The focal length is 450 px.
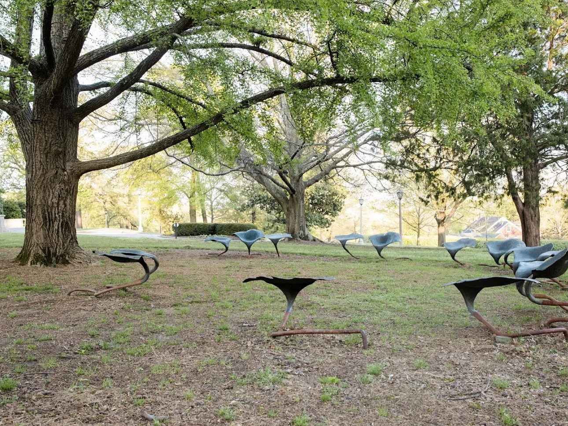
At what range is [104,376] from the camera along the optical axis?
3505 millimetres

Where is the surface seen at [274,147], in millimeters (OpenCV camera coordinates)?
(-228, -1587, 10899)

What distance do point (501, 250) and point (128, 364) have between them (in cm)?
818

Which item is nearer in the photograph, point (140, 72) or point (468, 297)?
point (468, 297)

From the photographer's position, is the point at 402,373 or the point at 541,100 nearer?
the point at 402,373

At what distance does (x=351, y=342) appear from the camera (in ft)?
14.7

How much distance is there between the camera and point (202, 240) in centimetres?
2201

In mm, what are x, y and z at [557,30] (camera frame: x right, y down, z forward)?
(9109, -6071, 15067)

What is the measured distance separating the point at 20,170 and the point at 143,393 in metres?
43.8

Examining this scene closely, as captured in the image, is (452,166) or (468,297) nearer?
(468,297)

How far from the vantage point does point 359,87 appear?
26.1 feet

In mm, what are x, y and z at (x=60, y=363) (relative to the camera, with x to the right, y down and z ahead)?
(-1854, 1244, 3754)

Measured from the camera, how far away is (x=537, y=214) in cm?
1533

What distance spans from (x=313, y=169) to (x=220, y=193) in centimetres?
1300

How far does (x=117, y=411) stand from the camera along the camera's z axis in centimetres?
293

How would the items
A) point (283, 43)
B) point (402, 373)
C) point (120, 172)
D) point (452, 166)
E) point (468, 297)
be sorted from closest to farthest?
1. point (402, 373)
2. point (468, 297)
3. point (283, 43)
4. point (452, 166)
5. point (120, 172)

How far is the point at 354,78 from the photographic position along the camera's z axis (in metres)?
8.22

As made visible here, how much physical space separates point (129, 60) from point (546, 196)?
46.3ft

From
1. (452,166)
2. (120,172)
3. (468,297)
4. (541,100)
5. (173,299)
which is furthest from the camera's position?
(120,172)

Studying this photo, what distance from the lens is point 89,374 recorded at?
353 centimetres

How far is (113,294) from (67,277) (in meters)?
1.76

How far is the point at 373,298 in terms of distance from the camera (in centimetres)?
685

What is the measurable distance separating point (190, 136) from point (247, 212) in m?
27.0
